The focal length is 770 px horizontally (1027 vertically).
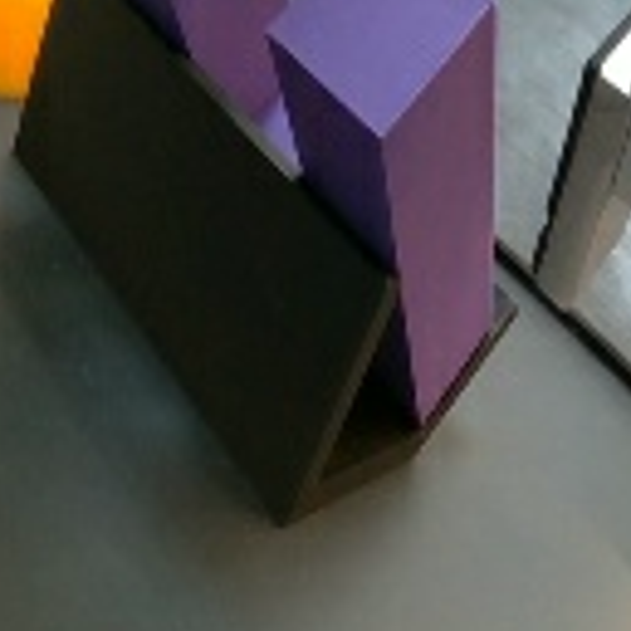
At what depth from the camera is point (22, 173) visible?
0.22 m

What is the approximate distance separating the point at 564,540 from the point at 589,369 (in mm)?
129

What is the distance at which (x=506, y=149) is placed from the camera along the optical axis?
1.317ft

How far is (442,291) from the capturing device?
6.86 inches

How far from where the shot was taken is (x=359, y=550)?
0.18 meters

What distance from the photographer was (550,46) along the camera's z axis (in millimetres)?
423

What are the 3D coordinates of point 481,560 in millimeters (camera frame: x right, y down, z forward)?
(43, 47, 198)

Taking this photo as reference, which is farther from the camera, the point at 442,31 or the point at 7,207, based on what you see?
the point at 7,207

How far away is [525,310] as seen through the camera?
0.35 m

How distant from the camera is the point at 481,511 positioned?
21.4 centimetres

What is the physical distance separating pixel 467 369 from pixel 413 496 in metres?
0.03

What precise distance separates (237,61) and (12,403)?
0.279 ft

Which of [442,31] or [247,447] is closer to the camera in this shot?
[442,31]

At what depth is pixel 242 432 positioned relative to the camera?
0.17 m

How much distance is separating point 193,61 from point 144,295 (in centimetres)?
4.5

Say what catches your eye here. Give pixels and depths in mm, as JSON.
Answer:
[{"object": "fixture", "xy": [202, 271], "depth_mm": 178}]

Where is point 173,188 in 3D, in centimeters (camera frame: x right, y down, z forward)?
(-3.4, -2.3, 18.2)

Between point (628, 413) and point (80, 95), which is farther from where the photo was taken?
point (628, 413)
